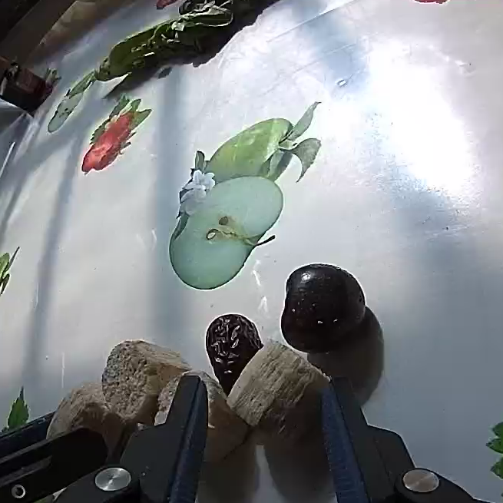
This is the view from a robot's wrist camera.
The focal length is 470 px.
**Question:** The dark round plum at (325, 299) width, in m? Round it.
**Answer:** 0.02 m.

**Question:** Let me know the depth of the dark round plum at (325, 299).
A. 0.13 m B. 0.09 m
**Answer:** A. 0.13 m

